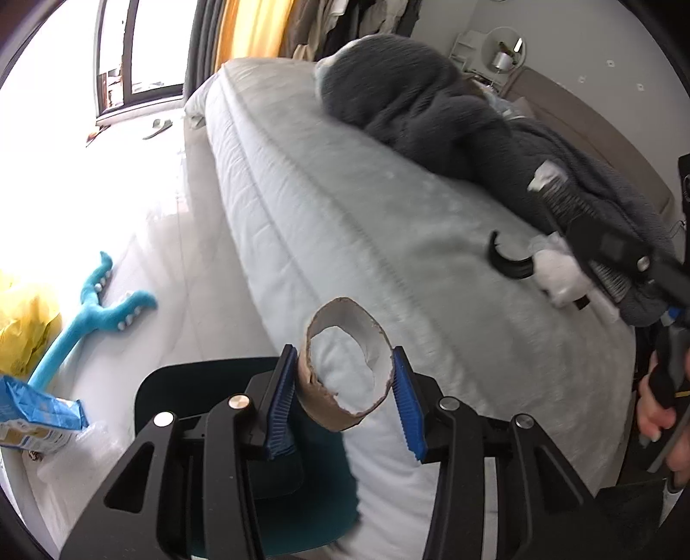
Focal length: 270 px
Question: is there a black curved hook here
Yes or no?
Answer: yes

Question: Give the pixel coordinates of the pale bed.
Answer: (x=345, y=207)

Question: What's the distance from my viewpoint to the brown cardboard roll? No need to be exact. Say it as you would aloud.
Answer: eight inches

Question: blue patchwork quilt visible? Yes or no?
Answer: no

